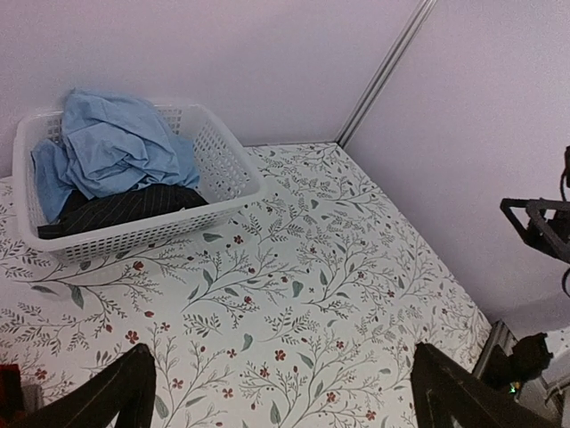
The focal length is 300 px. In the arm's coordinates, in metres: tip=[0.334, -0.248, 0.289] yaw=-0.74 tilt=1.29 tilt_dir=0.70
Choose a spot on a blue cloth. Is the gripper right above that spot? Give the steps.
Blue cloth: at (118, 147)
Where the gripper would land: (179, 423)
Error right in the image ~ -0.170 m
Error up in the image ~ 0.294 m
Image right, in the arm's axes = (cos(yaw), sin(yaw)) = (cos(-0.74), sin(-0.74)) = (0.738, -0.674)
Image up, in the arm's axes = (-sin(yaw), cos(yaw)) = (0.674, 0.738)
Move = error right * image right + error up * image up = -0.170 * (0.738, -0.674) + 0.294 * (0.674, 0.738) = (0.073, 0.332) m
New position = tip + move = (0.334, -0.248) + (0.073, 0.332) = (0.407, 0.084) m
Length of the move = sqrt(0.073**2 + 0.332**2) = 0.340 m
Lined up (within 0.02 m)? 0.340 >= 0.02, so no
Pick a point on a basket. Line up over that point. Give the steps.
Basket: at (232, 183)
Where the gripper would land: (179, 423)
Error right in the image ~ 0.008 m
Error up in the image ~ 0.356 m
Image right, in the arm's axes = (cos(yaw), sin(yaw)) = (cos(-0.74), sin(-0.74)) = (0.738, -0.674)
Image up, in the arm's axes = (-sin(yaw), cos(yaw)) = (0.674, 0.738)
Move = error right * image right + error up * image up = 0.008 * (0.738, -0.674) + 0.356 * (0.674, 0.738) = (0.246, 0.257) m
New position = tip + move = (0.334, -0.248) + (0.246, 0.257) = (0.580, 0.009) m
Length of the move = sqrt(0.246**2 + 0.257**2) = 0.356 m
Lined up already (within 0.02 m)? 0.356 >= 0.02, so no
